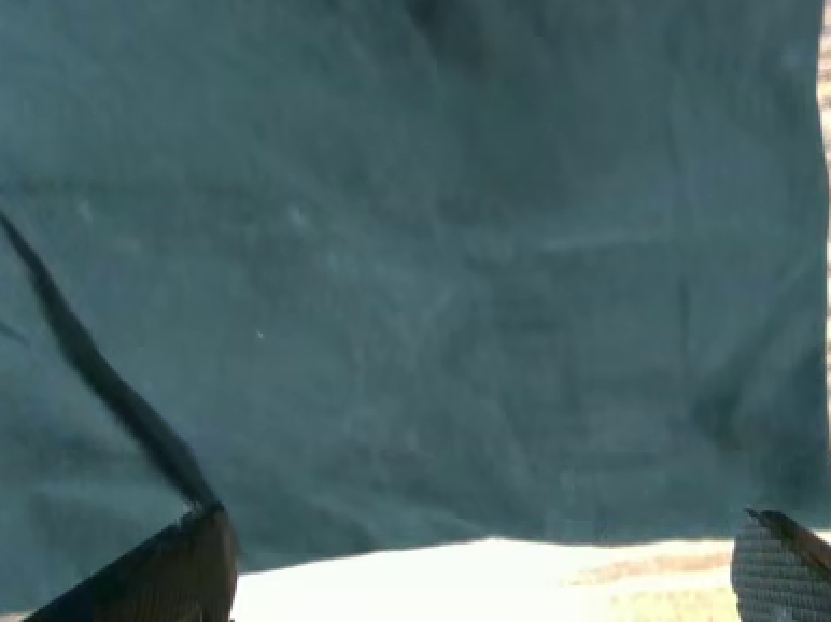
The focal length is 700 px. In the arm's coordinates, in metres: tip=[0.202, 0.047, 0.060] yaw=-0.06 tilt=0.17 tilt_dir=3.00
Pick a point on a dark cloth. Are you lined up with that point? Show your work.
Dark cloth: at (388, 145)
Going straight down, the gripper lands at: (555, 312)
Gap right in the image ≈ -0.037 m
Gap up in the image ≈ 0.037 m
Image right, in the arm's axes = (cos(yaw), sin(yaw)) = (cos(-0.06), sin(-0.06)) = (0.998, -0.060)
Image up, in the arm's axes = (-sin(yaw), cos(yaw)) = (0.060, 0.998)
Move = gap right × image right + gap up × image up = -0.037 × (0.998, -0.060) + 0.037 × (0.060, 0.998) = (-0.035, 0.039) m
Target = tip + move = (0.202, 0.047) + (-0.035, 0.039) = (0.167, 0.086) m
Length of the move = √((-0.035)² + 0.039²) = 0.052 m
Lined up (within 0.02 m)? 0.052 ≥ 0.02, so no
